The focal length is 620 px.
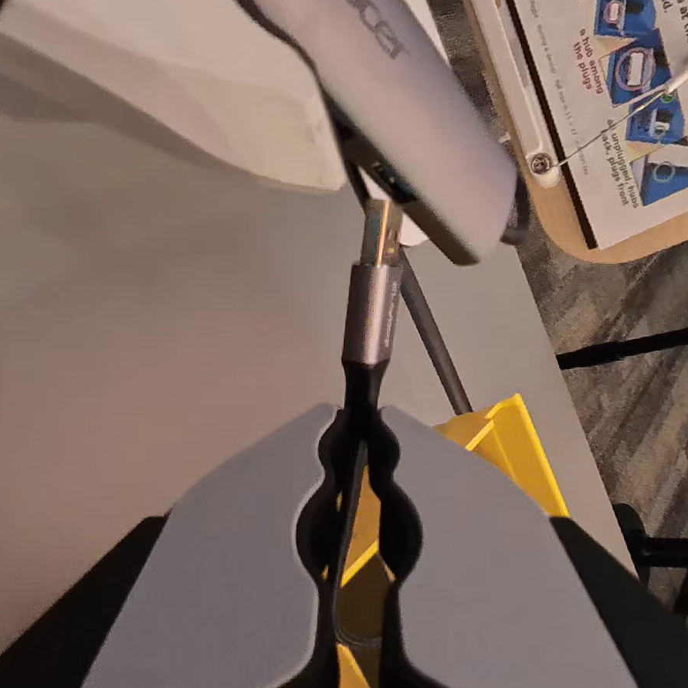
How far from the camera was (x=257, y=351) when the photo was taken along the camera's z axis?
0.391 m

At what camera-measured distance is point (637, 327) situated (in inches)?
99.19

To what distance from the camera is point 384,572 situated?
368 millimetres

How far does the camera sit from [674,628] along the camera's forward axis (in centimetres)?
7.1

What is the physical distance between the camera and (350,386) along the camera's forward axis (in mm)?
135

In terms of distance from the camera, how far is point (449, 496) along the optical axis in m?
0.098

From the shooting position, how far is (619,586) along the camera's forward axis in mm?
78

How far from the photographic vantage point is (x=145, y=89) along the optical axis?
0.088 m

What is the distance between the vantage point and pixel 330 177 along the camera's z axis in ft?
0.369
